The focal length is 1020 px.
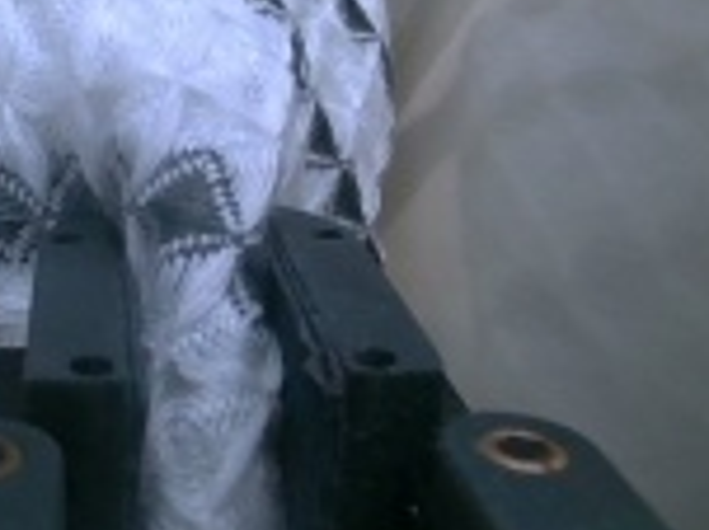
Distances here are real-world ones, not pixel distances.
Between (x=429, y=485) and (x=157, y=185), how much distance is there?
0.037 meters

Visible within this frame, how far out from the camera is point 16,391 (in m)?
0.079

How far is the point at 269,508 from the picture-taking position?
0.284 feet

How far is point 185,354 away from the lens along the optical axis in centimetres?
9.0

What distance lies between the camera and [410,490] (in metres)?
0.080

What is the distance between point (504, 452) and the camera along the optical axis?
0.078 meters

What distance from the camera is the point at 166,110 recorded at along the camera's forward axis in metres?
0.095

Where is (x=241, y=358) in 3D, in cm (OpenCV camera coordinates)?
(-1.0, 0.8, 9.1)

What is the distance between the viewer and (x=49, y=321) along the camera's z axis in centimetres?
7.8

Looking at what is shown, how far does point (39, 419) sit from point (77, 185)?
0.036 meters

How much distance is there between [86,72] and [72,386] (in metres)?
0.037

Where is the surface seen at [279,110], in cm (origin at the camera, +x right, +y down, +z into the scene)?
(-0.8, -1.6, 10.4)

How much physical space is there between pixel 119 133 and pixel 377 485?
0.041 metres

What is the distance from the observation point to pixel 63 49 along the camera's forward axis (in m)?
0.095

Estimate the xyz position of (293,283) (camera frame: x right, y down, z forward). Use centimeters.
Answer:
(-0.6, 0.2, 9.1)

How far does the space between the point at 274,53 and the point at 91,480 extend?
0.052 meters

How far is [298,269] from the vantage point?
0.091 metres
